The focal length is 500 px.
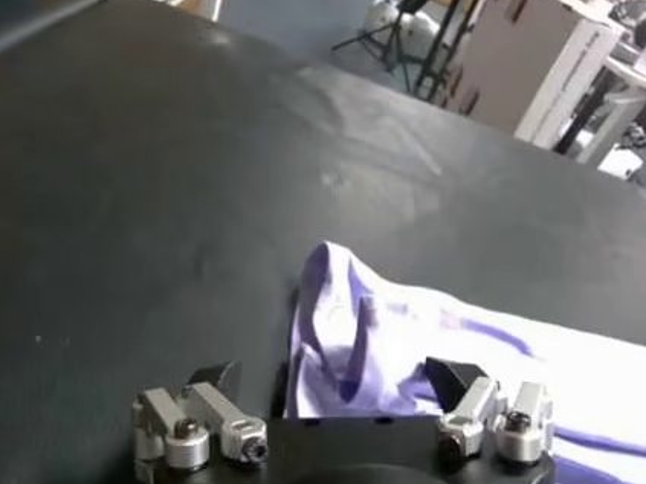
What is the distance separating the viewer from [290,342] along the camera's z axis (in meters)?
0.24

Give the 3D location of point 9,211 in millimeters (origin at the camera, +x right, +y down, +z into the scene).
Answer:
(-160, -16, 253)

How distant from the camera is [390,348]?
0.833ft

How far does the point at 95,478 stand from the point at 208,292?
10.6 cm

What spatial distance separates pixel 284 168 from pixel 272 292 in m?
0.13

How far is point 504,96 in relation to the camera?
1417 millimetres

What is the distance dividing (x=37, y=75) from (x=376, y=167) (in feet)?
0.87

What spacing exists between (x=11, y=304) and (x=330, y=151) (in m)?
0.27

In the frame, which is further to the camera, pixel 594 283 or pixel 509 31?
pixel 509 31

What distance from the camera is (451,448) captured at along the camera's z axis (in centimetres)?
15.3

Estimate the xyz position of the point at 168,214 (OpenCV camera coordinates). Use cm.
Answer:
(-9.1, -1.6, 29.4)

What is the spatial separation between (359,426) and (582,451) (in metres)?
0.14

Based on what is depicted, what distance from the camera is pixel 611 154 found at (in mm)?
2692

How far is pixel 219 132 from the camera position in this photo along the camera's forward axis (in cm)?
38.2

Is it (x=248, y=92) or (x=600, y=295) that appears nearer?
(x=600, y=295)

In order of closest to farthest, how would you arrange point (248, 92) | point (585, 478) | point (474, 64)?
point (585, 478)
point (248, 92)
point (474, 64)

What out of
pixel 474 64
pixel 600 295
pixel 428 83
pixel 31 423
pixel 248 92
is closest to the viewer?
pixel 31 423

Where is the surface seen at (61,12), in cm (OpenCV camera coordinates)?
(-23.5, -20.6, 44.8)

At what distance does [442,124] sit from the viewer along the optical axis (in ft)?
1.81

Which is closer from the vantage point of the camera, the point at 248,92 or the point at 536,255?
the point at 536,255

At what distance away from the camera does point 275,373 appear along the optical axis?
0.24 meters

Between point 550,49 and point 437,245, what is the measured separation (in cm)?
109.9

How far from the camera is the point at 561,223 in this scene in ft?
1.53
